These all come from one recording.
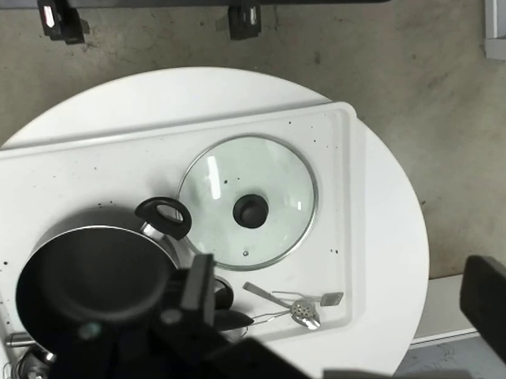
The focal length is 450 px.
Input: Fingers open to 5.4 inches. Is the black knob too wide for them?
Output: No.
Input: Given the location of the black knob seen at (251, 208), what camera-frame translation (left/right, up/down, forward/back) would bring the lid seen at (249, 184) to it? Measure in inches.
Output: 0.2 to the right / 1.6 down / 0.0 back
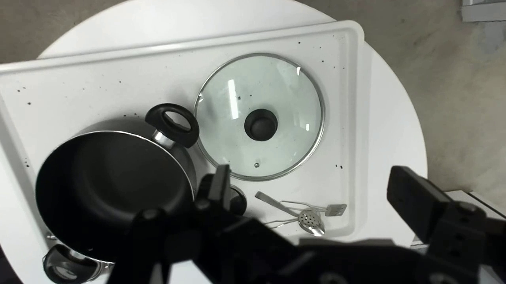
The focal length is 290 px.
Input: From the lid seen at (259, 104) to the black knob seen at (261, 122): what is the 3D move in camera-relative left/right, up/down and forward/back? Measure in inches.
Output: 0.1 to the right / 1.3 down / 0.6 back
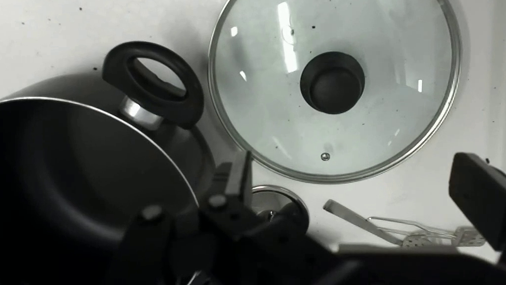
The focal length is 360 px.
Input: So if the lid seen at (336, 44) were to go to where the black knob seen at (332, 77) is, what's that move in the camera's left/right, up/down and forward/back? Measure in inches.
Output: 0.3 to the left / 1.4 down / 1.0 back
